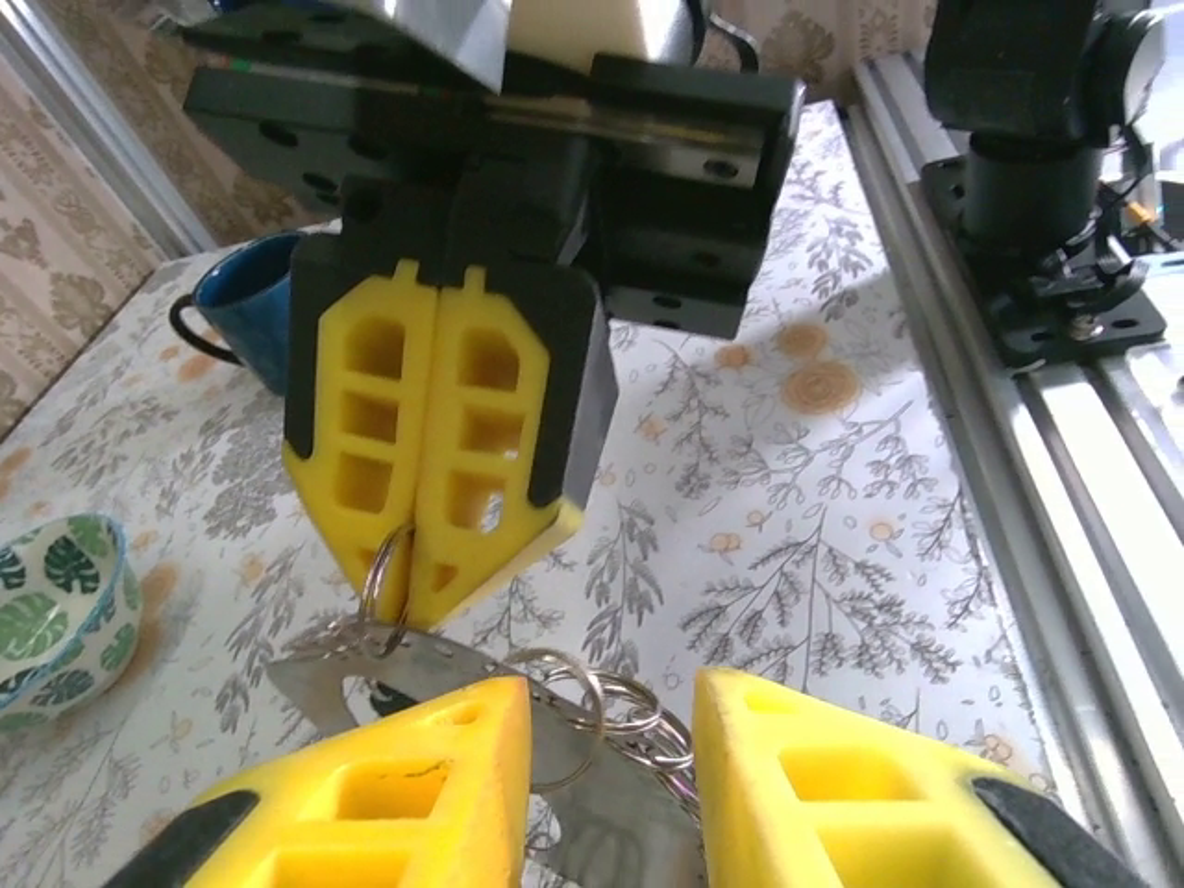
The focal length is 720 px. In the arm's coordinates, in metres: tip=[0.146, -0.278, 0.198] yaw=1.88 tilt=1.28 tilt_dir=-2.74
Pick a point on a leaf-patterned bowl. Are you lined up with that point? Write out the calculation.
Leaf-patterned bowl: pixel (67, 581)
Where the gripper would land if lowered straight down: below the image
Offset right in the image ≈ -0.362 m
Offset up in the image ≈ 0.197 m
Image right, in the arm's axes = (cos(yaw), sin(yaw)) = (cos(1.88), sin(1.88)) = (-0.304, 0.953)
Image up, in the arm's axes = (-sin(yaw), cos(yaw)) = (-0.953, -0.304)
Move = offset right × image right + offset up × image up = -0.362 × (-0.304, 0.953) + 0.197 × (-0.953, -0.304) = (-0.078, -0.405) m
Goal = tip + move = (0.146, -0.278) + (-0.078, -0.405) = (0.068, -0.683) m
Length of the move = √((-0.078)² + (-0.405)²) = 0.412 m
Lined up (within 0.02 m)? 0.412 ≥ 0.02, so no
